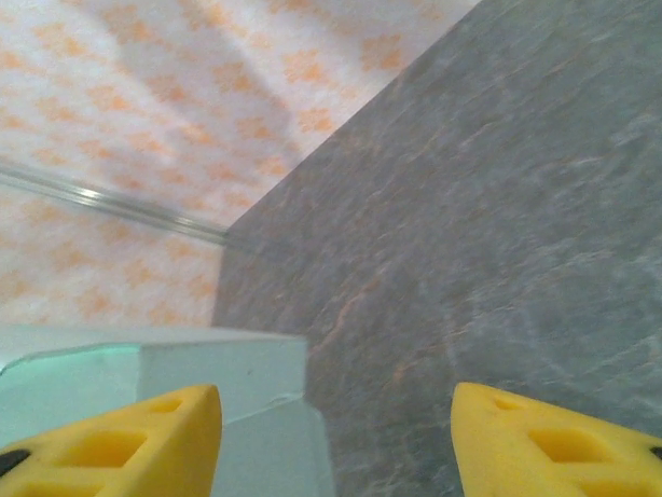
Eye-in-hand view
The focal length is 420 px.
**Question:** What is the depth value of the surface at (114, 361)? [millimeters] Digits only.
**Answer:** 160

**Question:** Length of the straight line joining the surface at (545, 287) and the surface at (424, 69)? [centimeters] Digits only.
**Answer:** 28.9

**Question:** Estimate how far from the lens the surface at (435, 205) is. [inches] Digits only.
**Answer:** 15.1

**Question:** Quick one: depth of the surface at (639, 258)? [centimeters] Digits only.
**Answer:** 23.2

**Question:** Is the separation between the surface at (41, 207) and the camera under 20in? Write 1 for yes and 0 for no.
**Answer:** 0

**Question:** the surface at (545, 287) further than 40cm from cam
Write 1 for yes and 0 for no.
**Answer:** 0

